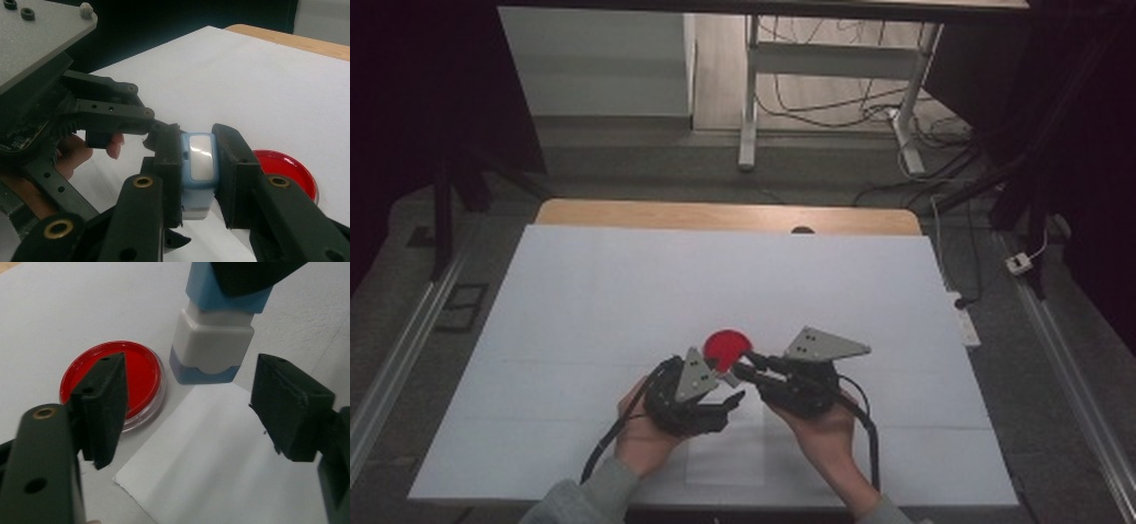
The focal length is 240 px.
**Question:** What's the range from the camera to pixel (260, 134)?
(a) 0.272 meters
(b) 0.406 meters
**Answer:** (a)

**Question:** Compute the depth of the small blocky stamp at (199, 165) in camera coordinates.
(a) 0.158 meters
(b) 0.087 meters
**Answer:** (b)

**Question:** Distance of pixel (176, 101) from the lens?
(a) 0.351 meters
(b) 0.076 meters
(c) 0.164 meters
**Answer:** (a)

**Question:** How far is pixel (25, 149) from me, looking through this camera?
(a) 0.371 meters
(b) 0.111 meters
(c) 0.060 meters
(d) 0.203 meters
**Answer:** (b)

**Question:** Camera distance of pixel (326, 107)?
(a) 0.288 meters
(b) 0.169 meters
(c) 0.099 meters
**Answer:** (a)

**Question:** How far does pixel (204, 223) lie from the point of view of this shot?
(a) 0.379 meters
(b) 0.201 meters
**Answer:** (b)

**Question:** What distance separates pixel (150, 186) from the camera?
(a) 0.031 meters
(b) 0.067 meters
**Answer:** (b)

**Question:** At what distance from the camera does pixel (113, 160) appear?
(a) 0.277 meters
(b) 0.437 meters
**Answer:** (a)

